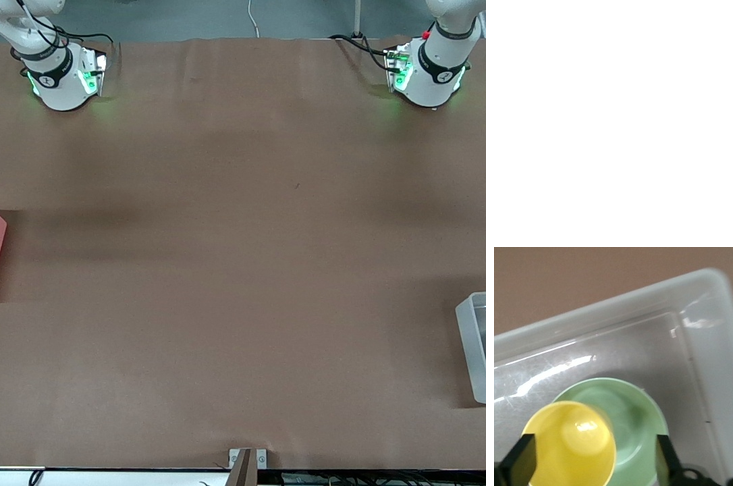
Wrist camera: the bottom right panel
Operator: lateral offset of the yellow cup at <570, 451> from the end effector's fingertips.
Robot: left by 3.4 cm
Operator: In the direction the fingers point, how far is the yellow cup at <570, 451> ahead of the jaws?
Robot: 11.4 cm
